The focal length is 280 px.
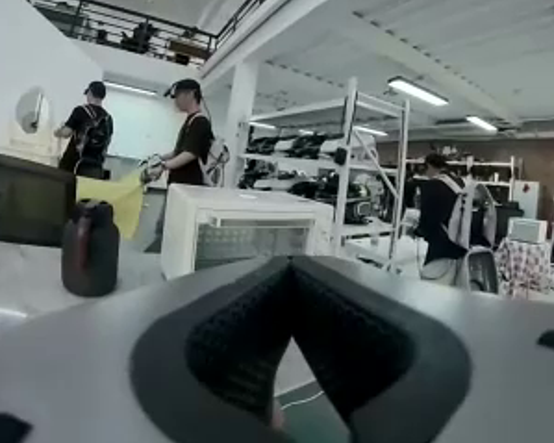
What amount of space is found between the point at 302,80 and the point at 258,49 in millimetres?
1741

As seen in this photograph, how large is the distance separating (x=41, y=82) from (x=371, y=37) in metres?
4.154

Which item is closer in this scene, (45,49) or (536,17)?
(536,17)

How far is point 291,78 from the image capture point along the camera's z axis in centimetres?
419.5

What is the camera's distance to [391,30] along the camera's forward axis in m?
2.233

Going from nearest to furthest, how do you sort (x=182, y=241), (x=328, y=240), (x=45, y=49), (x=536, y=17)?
(x=182, y=241), (x=328, y=240), (x=536, y=17), (x=45, y=49)

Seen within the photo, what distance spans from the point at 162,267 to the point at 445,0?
2.648 m

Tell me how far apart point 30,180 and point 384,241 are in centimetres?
242.1

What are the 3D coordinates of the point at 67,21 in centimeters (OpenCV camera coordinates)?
(-399.2, -329.2, 355.3)

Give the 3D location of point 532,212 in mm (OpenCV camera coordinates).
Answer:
(4996, 209, 4507)

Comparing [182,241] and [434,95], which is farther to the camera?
[434,95]

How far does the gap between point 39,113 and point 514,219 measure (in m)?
6.289

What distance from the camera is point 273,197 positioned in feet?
2.830

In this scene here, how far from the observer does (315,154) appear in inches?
85.95

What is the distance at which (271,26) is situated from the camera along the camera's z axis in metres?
2.328

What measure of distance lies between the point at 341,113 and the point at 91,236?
6.310 ft

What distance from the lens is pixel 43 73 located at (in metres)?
2.747

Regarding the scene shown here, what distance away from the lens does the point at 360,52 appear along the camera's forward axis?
2.816 meters

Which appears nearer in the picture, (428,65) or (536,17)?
(536,17)

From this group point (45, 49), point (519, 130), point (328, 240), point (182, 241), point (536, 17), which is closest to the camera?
point (182, 241)

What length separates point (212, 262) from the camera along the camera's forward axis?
0.917 meters

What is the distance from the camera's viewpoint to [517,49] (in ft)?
6.590

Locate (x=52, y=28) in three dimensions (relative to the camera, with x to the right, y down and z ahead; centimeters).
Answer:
(-313.5, -229.7, 258.7)
